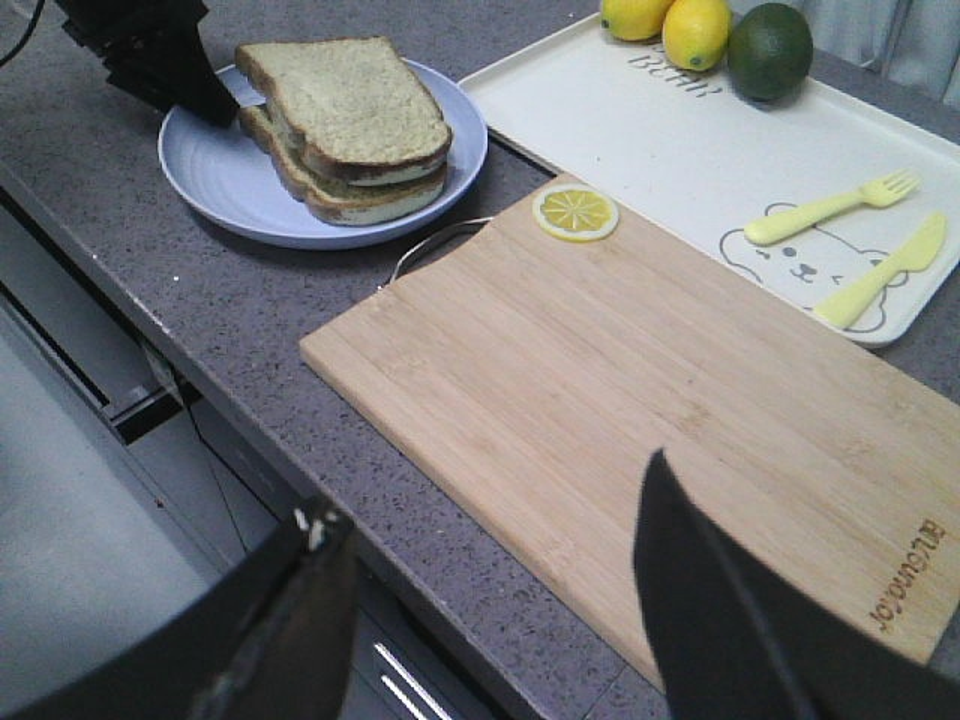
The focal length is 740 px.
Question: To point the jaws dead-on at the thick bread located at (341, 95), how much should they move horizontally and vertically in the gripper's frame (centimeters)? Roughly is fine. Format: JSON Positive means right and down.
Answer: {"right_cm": -10, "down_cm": -5}

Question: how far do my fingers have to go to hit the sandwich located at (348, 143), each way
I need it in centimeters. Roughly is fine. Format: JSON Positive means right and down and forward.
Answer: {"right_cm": -9, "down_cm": -2, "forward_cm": 39}

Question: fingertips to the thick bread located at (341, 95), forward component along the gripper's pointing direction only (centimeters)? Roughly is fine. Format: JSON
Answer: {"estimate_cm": 43}

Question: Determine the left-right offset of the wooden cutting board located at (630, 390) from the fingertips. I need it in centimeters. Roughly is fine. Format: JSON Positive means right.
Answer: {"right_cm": 8}

